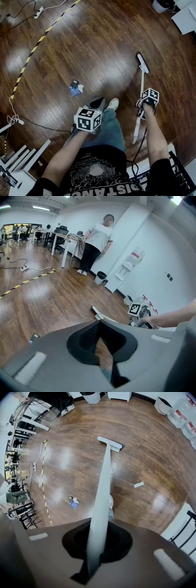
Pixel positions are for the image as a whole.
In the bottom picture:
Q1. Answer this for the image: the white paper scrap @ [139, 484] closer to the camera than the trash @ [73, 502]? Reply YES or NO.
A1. YES

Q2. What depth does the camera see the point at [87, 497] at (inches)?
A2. About 26.4 inches

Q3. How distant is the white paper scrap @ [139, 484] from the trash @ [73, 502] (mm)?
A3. About 816 millimeters

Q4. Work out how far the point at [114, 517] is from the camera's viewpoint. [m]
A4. About 0.640 meters

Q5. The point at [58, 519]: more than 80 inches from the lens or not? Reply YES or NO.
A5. NO

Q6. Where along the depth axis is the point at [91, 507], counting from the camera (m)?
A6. About 0.692 meters

